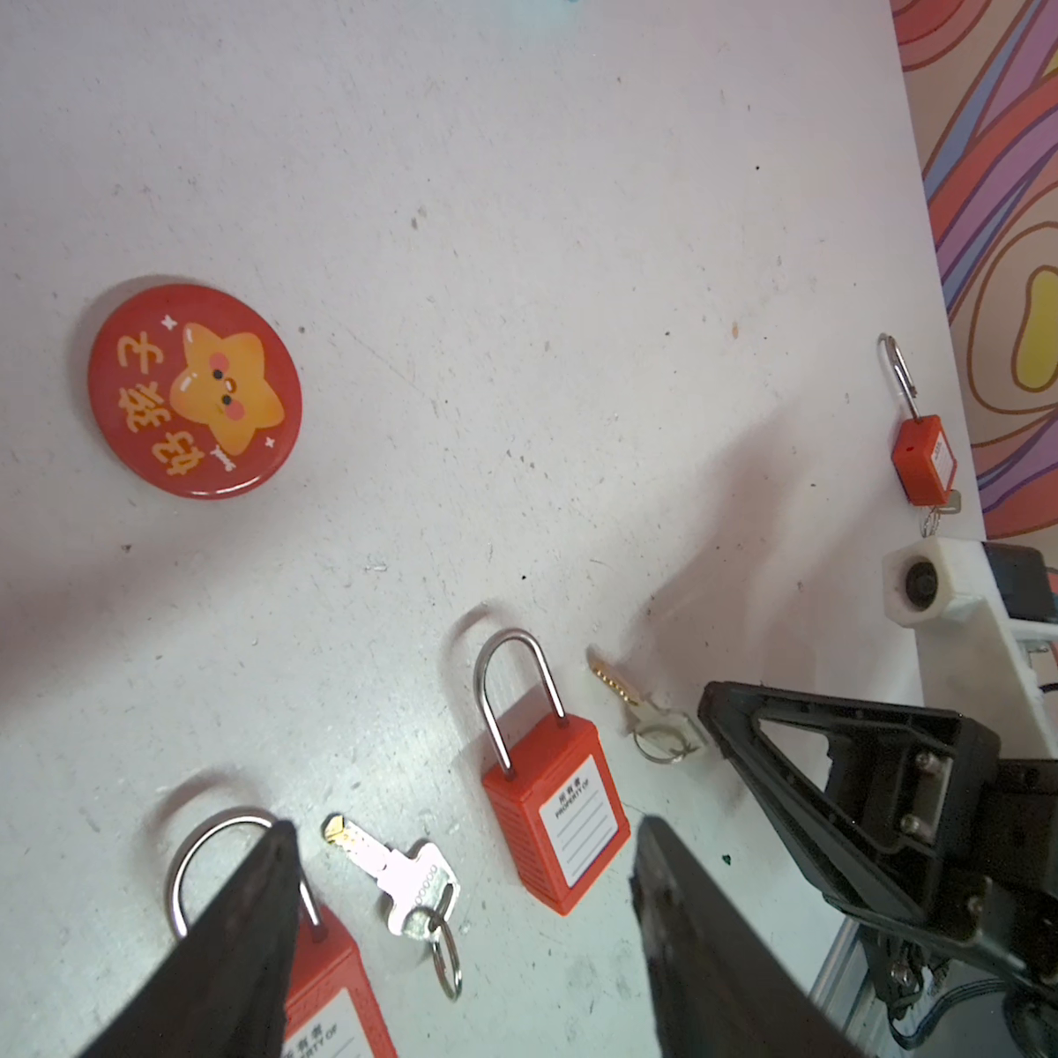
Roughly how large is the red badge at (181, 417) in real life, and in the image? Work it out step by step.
Real span ≈ 4.8 cm
Opposite edges: (150, 481), (239, 302)
Apparent span = √((239 − 150)² + (481 − 302)²) = 200 px
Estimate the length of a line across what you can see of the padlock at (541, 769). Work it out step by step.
Real span ≈ 4.2 cm
Opposite edges: (486, 792), (600, 746)
Apparent span = √((600 − 486)² + (792 − 746)²) = 123 px
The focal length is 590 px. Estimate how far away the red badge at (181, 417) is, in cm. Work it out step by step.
Depth = focal length × real span / apparent span = 590 × 4.8 / 200 = 14.2 cm
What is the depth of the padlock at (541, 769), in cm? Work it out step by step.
Depth = focal length × real span / apparent span = 590 × 4.2 / 123 = 20.1 cm
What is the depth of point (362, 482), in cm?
17.6
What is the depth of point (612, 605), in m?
0.238
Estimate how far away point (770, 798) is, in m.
0.216
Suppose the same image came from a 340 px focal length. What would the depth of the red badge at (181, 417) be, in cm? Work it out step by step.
Depth = focal length × real span / apparent span = 340 × 4.8 / 200 = 8.2 cm
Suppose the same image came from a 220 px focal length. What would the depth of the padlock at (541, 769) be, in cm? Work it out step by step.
Depth = focal length × real span / apparent span = 220 × 4.2 / 123 = 7.5 cm
